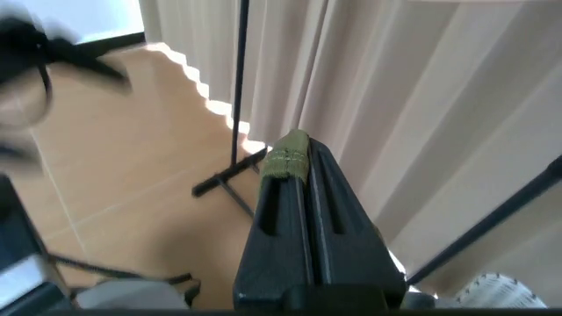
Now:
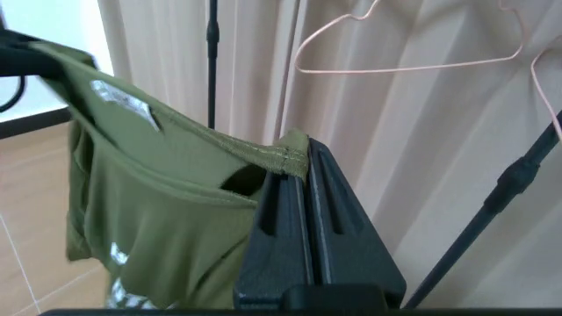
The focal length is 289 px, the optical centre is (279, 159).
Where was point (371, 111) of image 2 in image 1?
[419, 56]
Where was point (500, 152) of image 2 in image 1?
out of view
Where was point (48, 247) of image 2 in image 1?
[80, 178]
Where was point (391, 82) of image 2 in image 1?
[448, 21]
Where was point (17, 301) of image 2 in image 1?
[56, 223]
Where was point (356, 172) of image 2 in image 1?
[390, 125]
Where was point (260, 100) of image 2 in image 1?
[292, 39]
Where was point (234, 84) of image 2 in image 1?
[265, 20]
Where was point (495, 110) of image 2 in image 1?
out of view
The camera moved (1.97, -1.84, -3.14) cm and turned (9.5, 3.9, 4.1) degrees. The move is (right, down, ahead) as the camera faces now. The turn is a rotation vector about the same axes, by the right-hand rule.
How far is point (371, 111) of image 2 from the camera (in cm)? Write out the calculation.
Same point in image 1: (419, 56)
Lens distortion: small
With the camera's turn undone = (419, 56) rotated by (-9.5, -3.9, -4.1) degrees = (384, 101)
Parallax in x = 384 − 371 = 13 px
Pixels from centre = 384 − 279 = 105 px
Depth = (focal length × move right − pixels from centre × move ahead) / parallax = (289 × 1.97 − 105 × (-3.14)) / 13 = (569.33 − (-329.7)) / 13 = 899.03 / 13 = 69.2 cm
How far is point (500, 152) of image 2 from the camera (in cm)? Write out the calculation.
Same point in image 1: out of view, so can't triangulate
Depth ≈ 56.8 cm
